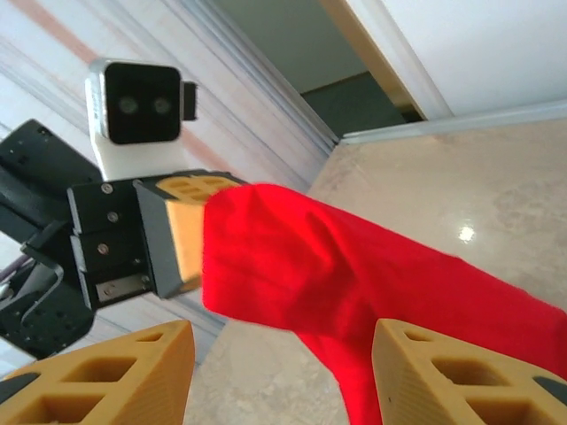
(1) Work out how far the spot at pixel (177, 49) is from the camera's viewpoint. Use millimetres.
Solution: 737 millimetres.
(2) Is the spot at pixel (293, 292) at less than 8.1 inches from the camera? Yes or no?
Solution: Yes.
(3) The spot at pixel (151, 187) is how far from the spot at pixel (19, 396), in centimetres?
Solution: 11.6 centimetres.
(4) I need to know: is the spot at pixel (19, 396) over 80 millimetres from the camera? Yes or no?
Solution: No.
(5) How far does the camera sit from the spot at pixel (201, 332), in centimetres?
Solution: 80.8 centimetres.
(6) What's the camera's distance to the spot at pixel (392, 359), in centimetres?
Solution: 7.9 centimetres.
